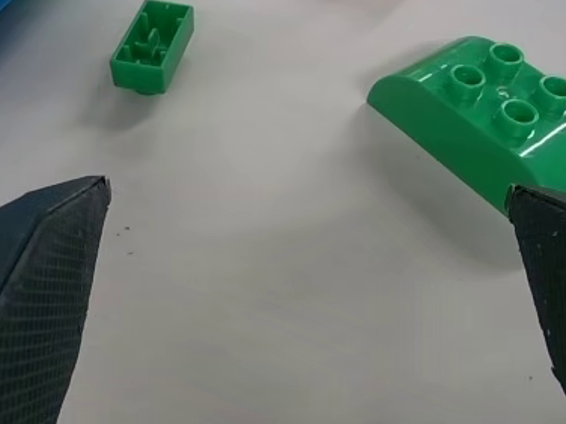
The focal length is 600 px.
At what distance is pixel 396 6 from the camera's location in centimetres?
20.6

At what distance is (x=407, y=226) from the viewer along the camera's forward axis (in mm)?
149

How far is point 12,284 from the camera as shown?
0.216 ft

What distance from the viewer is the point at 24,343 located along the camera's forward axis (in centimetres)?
6.8

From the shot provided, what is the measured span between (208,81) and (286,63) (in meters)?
0.03

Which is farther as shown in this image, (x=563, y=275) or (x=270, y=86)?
(x=270, y=86)

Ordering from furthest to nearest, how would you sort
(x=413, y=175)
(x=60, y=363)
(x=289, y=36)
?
(x=289, y=36)
(x=413, y=175)
(x=60, y=363)

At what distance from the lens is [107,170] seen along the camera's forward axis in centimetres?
15.3

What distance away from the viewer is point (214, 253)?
0.14 meters

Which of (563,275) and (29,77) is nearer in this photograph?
(563,275)

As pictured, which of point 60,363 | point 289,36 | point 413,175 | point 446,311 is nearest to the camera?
point 60,363

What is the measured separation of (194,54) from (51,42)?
0.05m

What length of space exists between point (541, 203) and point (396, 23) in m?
0.12

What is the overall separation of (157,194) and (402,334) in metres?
0.07

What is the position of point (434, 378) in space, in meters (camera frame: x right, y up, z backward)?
(0.030, -0.033, -0.124)

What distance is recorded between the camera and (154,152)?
0.16 metres

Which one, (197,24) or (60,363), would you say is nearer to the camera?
(60,363)

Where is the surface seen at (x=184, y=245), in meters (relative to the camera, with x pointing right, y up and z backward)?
(-0.023, -0.008, -0.140)

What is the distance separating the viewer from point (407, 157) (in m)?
0.16

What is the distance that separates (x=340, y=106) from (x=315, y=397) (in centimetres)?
8.7

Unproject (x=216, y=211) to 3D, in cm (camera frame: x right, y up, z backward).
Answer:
(-1.7, 0.0, -14.7)

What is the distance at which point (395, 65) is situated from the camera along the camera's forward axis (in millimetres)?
187

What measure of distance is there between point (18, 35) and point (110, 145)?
6.1cm
